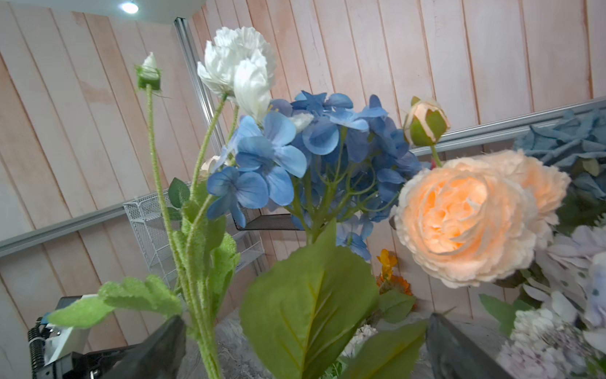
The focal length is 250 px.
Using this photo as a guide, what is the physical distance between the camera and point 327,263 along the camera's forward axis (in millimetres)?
151

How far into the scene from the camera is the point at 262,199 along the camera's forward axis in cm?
15.6

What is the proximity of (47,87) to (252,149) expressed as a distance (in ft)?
2.59

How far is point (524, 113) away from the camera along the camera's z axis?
419mm

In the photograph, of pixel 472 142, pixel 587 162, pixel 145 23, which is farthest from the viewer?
pixel 145 23

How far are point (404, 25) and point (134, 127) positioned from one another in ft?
2.50

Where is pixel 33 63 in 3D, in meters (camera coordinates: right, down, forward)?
(-0.653, -0.287, 0.586)

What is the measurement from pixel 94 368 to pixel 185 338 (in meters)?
0.30

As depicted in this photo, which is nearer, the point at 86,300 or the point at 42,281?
the point at 86,300

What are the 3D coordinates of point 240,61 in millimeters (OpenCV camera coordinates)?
(-41, -79, 161)

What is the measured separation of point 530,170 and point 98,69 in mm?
942

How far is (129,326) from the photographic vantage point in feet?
2.20

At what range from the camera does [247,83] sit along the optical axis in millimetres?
138

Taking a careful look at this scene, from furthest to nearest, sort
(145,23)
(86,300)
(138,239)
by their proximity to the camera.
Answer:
1. (145,23)
2. (138,239)
3. (86,300)

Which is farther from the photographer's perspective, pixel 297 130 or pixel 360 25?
pixel 360 25

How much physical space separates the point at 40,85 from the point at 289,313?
0.82 metres

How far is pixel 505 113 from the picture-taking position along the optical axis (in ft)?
1.43

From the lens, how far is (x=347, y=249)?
0.503 ft

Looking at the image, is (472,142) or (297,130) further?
(472,142)

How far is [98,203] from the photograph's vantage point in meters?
0.65

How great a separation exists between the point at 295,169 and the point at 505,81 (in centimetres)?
48.3

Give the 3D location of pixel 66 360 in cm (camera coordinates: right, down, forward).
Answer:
(-25.4, 17.2, 26.1)

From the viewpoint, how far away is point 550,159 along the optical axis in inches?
8.07
